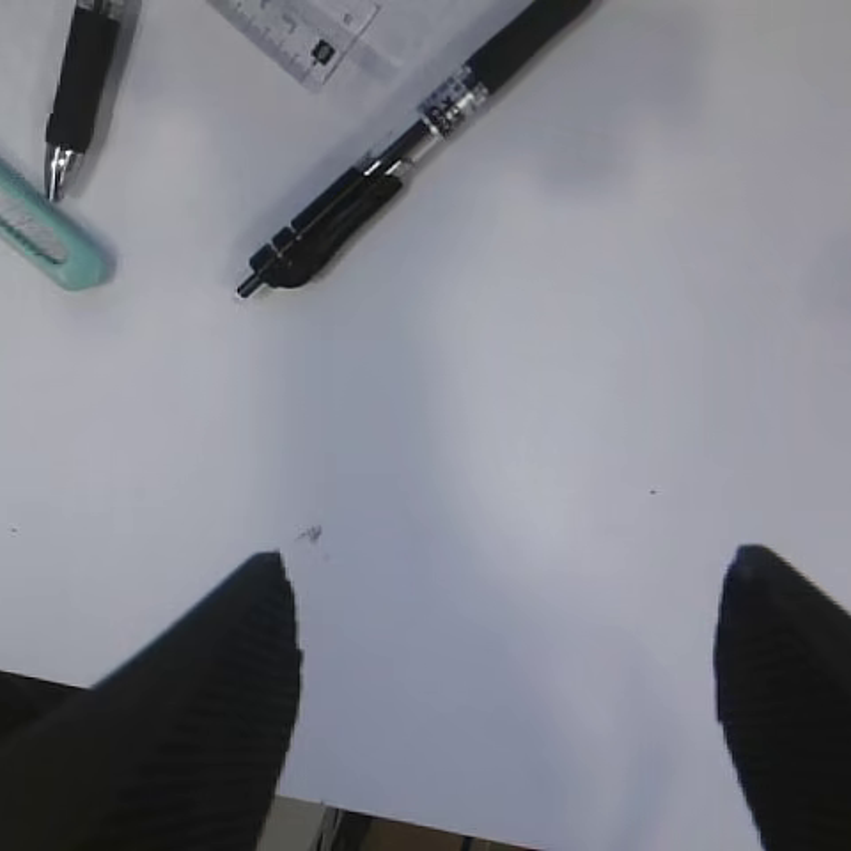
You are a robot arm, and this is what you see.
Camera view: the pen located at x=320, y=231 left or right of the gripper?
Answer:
left
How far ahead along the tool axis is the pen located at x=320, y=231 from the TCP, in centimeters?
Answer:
15.2 cm
